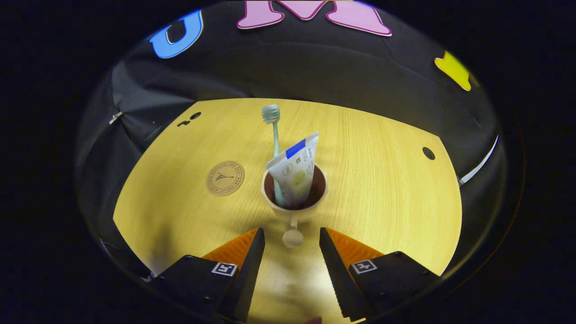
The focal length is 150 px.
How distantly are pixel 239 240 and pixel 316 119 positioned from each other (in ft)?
1.225

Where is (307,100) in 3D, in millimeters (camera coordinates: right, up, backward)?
(64, 253, -443)

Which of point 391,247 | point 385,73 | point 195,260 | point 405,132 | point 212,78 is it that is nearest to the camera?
point 195,260

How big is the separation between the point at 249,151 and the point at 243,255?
271mm

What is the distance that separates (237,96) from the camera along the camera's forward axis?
50.0 centimetres

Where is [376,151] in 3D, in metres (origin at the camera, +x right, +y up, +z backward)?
(0.210, 0.039, -0.298)

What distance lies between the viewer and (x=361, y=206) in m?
0.222

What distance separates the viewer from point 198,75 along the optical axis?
14.66 inches

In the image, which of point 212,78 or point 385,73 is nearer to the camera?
point 385,73

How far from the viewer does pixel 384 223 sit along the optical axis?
7.67 inches

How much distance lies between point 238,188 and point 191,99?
0.639 m

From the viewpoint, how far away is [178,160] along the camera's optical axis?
1.089 feet

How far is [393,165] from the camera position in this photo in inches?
10.56

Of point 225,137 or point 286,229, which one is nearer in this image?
point 286,229

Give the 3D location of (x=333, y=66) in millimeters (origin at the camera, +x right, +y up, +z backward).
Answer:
(118, 299, -282)

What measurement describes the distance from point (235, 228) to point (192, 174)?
0.625ft

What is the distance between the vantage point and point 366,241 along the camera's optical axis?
0.181 m

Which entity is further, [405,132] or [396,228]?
[405,132]

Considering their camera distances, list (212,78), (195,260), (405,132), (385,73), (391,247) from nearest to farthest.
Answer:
(195,260)
(391,247)
(385,73)
(405,132)
(212,78)

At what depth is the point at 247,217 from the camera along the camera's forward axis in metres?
0.227

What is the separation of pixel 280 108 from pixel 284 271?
0.482 metres

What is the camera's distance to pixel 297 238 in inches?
4.71

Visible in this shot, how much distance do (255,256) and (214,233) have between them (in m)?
0.167
